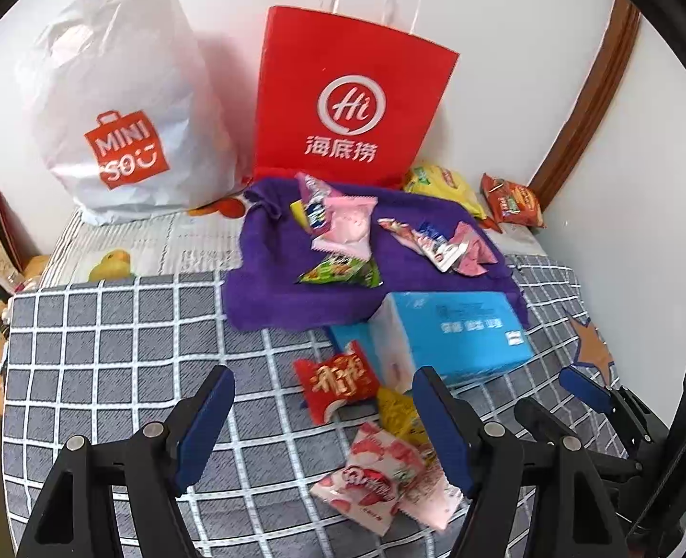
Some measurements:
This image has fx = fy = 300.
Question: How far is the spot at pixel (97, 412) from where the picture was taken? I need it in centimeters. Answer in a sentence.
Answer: The depth of the spot at pixel (97, 412) is 16.3 centimetres.

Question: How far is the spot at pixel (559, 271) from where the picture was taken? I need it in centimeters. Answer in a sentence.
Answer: The depth of the spot at pixel (559, 271) is 50.6 centimetres.

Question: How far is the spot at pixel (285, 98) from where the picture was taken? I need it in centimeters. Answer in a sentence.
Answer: The depth of the spot at pixel (285, 98) is 29.9 centimetres.

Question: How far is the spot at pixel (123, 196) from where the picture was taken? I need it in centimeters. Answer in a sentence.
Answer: The depth of the spot at pixel (123, 196) is 27.7 centimetres.

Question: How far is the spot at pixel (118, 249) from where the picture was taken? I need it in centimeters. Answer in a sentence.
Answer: The depth of the spot at pixel (118, 249) is 27.8 centimetres.

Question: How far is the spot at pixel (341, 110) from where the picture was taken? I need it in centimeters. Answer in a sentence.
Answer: The depth of the spot at pixel (341, 110) is 32.7 centimetres.

